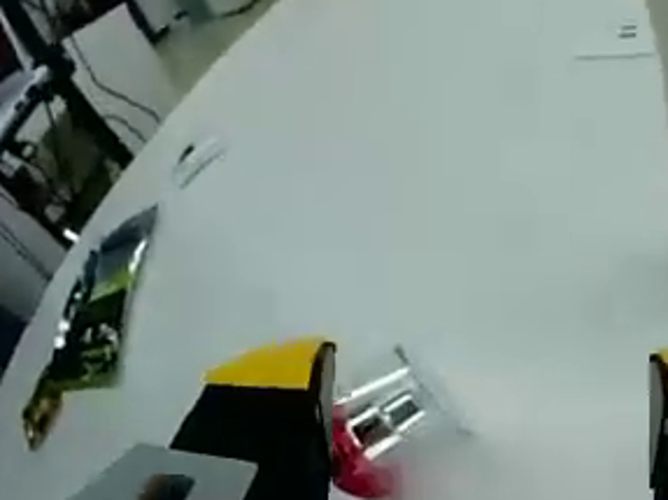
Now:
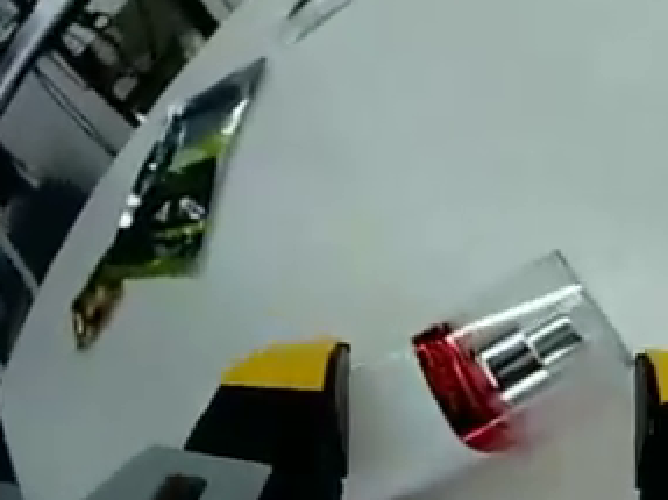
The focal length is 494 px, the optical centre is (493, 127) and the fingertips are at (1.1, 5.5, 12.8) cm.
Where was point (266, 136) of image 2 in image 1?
[164, 270]
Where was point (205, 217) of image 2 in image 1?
[119, 339]
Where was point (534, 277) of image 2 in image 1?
[384, 363]
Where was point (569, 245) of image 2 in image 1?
[408, 339]
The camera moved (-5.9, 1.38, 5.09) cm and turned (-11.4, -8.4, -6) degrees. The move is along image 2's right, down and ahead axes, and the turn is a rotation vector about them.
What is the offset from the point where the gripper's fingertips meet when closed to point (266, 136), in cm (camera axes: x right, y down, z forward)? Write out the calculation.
In image 1: (164, 270)
Lens distortion: too large to triangulate
Depth ~ 26.9 cm
Right of the camera ~ -13.4 cm
Down from the camera ~ 0.5 cm
Offset = (right, down, depth) - fingertips = (-13.4, 0.5, 26.9) - (1.1, 5.5, 12.8) = (-14.5, -5.0, 14.1) cm
Between the fingers? no
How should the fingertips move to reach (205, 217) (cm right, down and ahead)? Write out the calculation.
In image 1: (119, 339)
Lens distortion: too large to triangulate
Depth ~ 23.8 cm
Right of the camera ~ -16.0 cm
Down from the camera ~ 5.0 cm
Offset = (right, down, depth) - fingertips = (-16.0, 5.0, 23.8) - (1.1, 5.5, 12.8) = (-17.1, -0.5, 11.0) cm
Between the fingers? no
